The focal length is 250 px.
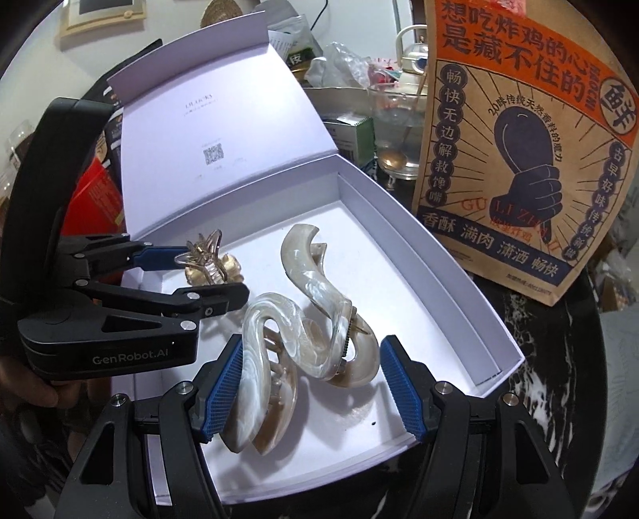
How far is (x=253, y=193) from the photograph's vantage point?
213mm

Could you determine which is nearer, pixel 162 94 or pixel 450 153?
pixel 450 153

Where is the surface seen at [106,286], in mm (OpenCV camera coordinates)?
(-98, 6, 86)

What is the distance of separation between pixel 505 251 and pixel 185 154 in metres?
0.292

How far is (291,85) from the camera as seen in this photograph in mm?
215

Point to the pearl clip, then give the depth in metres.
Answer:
(290, 329), 0.105 metres

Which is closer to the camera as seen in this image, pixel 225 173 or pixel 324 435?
pixel 324 435

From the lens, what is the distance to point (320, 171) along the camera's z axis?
221mm

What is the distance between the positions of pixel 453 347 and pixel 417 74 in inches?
12.88

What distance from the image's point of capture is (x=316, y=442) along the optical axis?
4.86 inches

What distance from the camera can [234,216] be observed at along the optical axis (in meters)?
0.223

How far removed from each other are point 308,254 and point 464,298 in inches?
3.56

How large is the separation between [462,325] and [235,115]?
271 millimetres

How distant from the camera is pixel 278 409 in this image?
0.343ft

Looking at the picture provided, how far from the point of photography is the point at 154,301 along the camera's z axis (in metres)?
0.097

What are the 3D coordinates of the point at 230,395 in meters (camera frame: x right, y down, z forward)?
(-0.034, 0.049, 0.085)

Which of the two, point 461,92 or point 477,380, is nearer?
point 461,92

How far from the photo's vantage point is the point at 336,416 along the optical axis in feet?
0.432
